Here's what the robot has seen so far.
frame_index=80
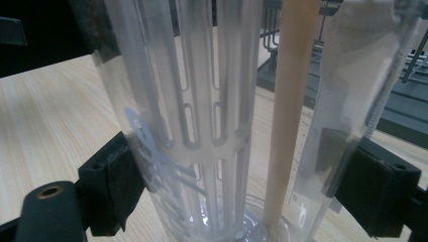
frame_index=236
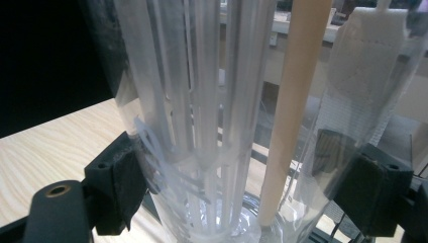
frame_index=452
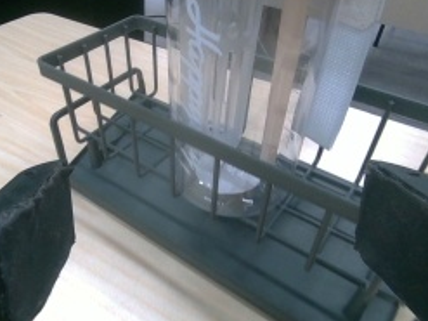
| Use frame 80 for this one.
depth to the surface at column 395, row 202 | 2.5 inches |
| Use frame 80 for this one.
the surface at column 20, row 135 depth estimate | 8.9 inches |
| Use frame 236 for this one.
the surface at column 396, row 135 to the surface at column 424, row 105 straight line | 18.8 inches |
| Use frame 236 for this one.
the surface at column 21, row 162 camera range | 13.9 inches |
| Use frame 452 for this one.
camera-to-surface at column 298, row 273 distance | 8.5 inches |
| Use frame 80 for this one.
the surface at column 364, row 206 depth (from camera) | 2.8 inches |
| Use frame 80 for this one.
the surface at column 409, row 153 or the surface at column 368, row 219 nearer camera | the surface at column 368, row 219 |
